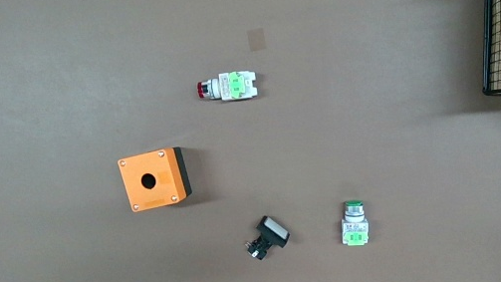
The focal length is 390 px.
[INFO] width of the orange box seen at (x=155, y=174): 3.3 inches
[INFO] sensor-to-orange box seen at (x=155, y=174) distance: 20.9 inches
